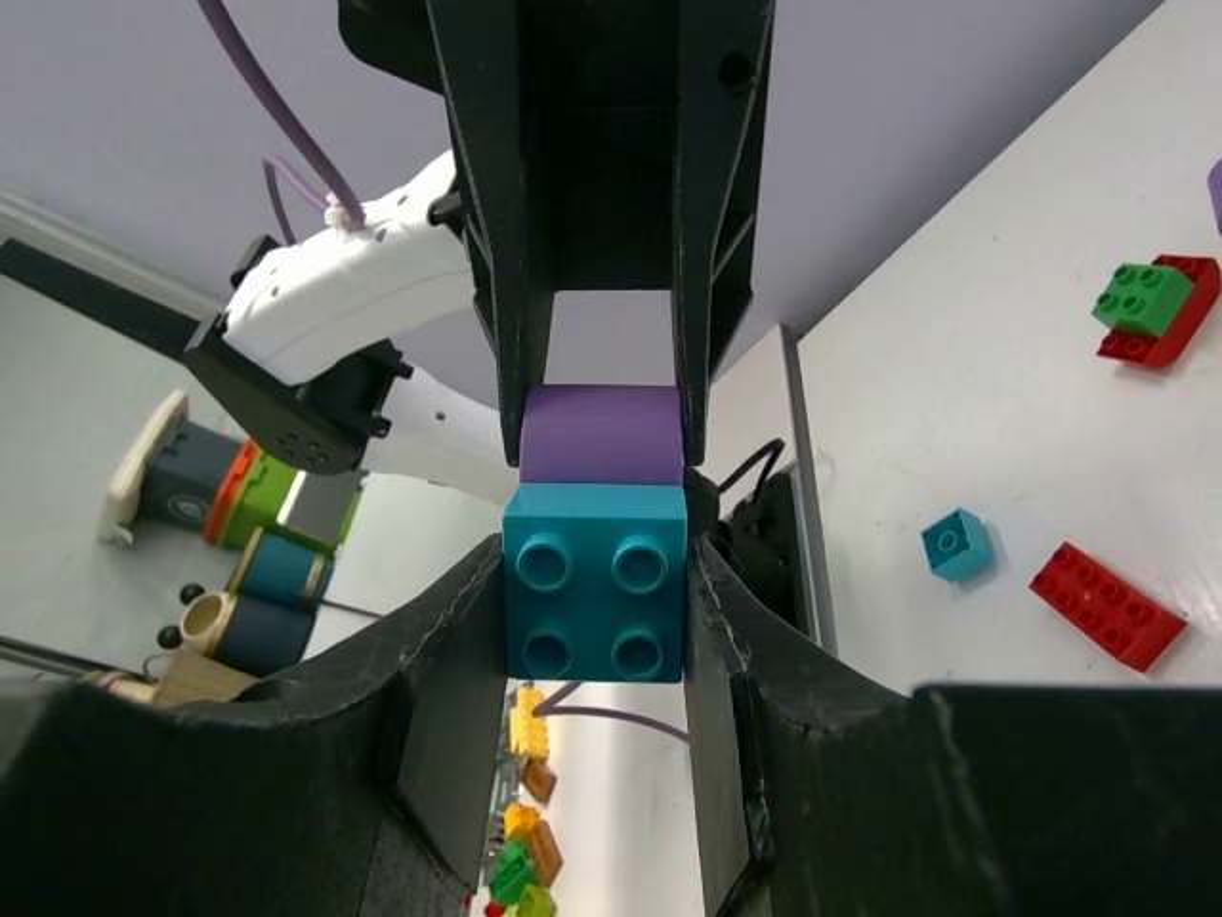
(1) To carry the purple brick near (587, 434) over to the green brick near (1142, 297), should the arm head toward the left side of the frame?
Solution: no
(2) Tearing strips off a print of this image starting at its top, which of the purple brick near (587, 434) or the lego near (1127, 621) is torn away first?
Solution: the purple brick
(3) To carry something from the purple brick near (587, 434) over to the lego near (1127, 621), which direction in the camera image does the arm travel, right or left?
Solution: right
